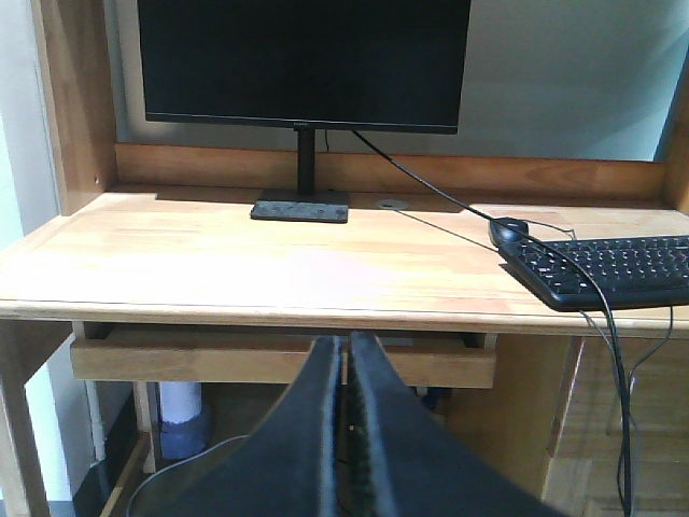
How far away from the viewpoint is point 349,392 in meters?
0.106

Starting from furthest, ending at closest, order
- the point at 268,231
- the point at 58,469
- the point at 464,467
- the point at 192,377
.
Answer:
the point at 58,469, the point at 268,231, the point at 192,377, the point at 464,467

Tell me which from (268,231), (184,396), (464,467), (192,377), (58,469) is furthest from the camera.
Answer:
(184,396)

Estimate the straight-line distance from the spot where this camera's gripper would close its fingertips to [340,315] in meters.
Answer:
0.523

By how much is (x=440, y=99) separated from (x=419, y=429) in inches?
35.64

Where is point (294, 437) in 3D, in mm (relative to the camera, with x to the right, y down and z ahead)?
(-7, 28, 77)

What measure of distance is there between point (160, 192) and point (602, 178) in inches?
35.69

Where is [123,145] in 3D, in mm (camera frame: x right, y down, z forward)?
(-441, -189, 1054)

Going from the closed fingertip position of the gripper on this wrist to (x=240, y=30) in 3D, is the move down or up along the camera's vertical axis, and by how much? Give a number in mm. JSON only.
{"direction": "up", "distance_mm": 375}

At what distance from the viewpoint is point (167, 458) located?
1.394 meters

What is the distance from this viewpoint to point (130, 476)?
3.935 feet

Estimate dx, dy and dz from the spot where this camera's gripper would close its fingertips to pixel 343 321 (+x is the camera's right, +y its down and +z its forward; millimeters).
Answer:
(-3, 67, 522)

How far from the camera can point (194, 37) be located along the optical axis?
87.3cm

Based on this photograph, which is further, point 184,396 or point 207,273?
point 184,396

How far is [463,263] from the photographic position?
0.796 m

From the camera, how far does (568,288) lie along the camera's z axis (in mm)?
681

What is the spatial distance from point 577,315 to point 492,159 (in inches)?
19.90

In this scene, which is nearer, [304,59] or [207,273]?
[207,273]

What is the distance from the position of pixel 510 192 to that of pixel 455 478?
112.1cm

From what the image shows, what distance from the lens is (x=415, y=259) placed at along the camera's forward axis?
2.625 ft

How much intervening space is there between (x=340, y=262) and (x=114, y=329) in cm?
31.0

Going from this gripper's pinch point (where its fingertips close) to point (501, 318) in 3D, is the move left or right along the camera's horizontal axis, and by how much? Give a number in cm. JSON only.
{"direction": "right", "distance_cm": 18.9}

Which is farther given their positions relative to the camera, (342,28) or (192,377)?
(342,28)

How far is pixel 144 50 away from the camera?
87.6cm

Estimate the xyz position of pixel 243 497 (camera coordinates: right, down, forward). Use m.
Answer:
(-0.012, 0.029, 0.061)

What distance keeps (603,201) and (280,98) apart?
0.704 meters

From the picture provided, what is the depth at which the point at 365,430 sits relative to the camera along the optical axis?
0.277ft
